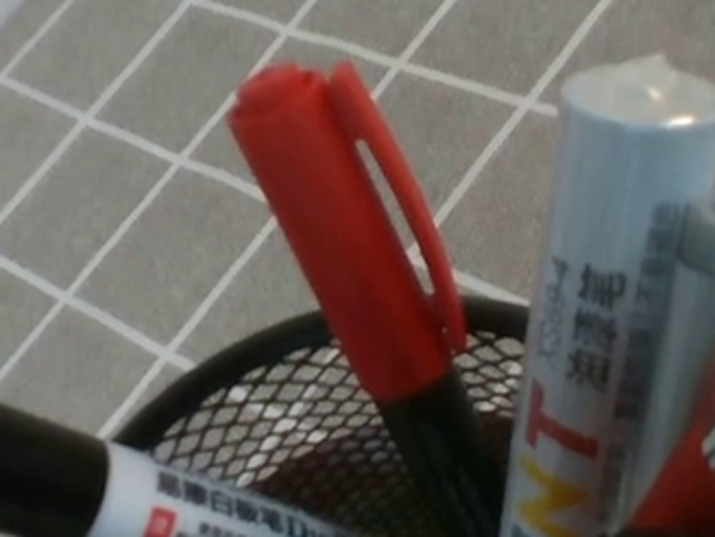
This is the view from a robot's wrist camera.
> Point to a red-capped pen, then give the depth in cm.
(347, 225), 15 centimeters
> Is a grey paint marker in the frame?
yep
